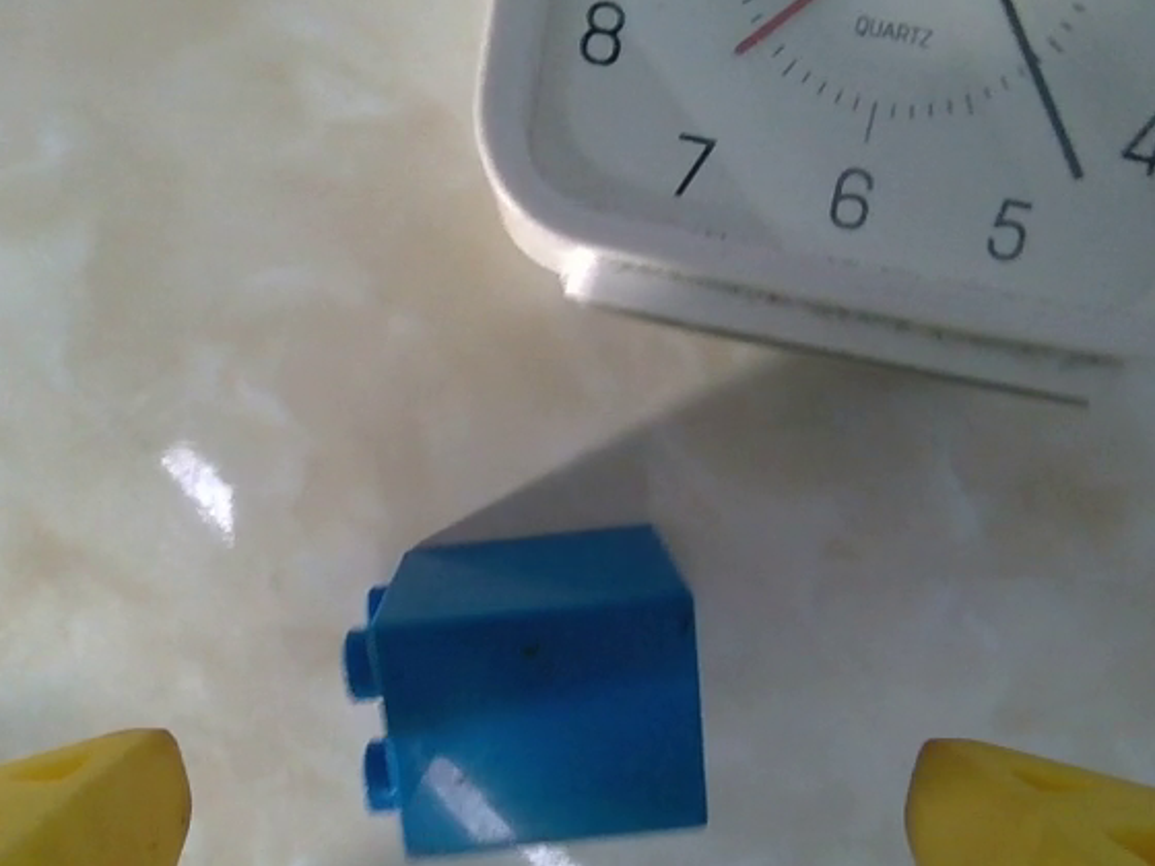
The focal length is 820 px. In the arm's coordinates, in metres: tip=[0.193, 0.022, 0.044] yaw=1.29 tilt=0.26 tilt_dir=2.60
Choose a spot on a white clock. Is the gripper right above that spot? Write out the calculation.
White clock: pixel (842, 147)
Going straight down, the gripper lands at: (543, 759)
Offset right in the picture: about 0.033 m
Offset up in the picture: about 0.071 m
Picture right, in the arm's axes = (cos(yaw), sin(yaw)) = (cos(1.29), sin(1.29)) = (0.277, 0.961)
Picture up, in the arm's axes = (-sin(yaw), cos(yaw)) = (-0.961, 0.277)
Move = offset right * picture right + offset up * picture up = 0.033 * (0.277, 0.961) + 0.071 * (-0.961, 0.277) = (-0.059, 0.051) m
Goal = tip + move = (0.193, 0.022) + (-0.059, 0.051) = (0.134, 0.073) m
Length of the move = sqrt((-0.059)^2 + 0.051^2) = 0.078 m
Lined up (within 0.02 m)? 0.078 >= 0.02, so no
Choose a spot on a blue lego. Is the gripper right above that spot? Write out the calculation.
Blue lego: pixel (543, 691)
Going straight down, the gripper lands at: (543, 759)
Offset right in the picture: about 0.000 m
Offset up in the picture: about 0.008 m
Picture right, in the arm's axes = (cos(yaw), sin(yaw)) = (cos(1.29), sin(1.29)) = (0.277, 0.961)
Picture up, in the arm's axes = (-sin(yaw), cos(yaw)) = (-0.961, 0.277)
Move = offset right * picture right + offset up * picture up = 0.000 * (0.277, 0.961) + 0.008 * (-0.961, 0.277) = (-0.008, 0.002) m
Goal = tip + move = (0.193, 0.022) + (-0.008, 0.002) = (0.185, 0.024) m
Length of the move = sqrt((-0.008)^2 + 0.002^2) = 0.008 m
Lined up (within 0.02 m)? 0.008 < 0.02, so yes
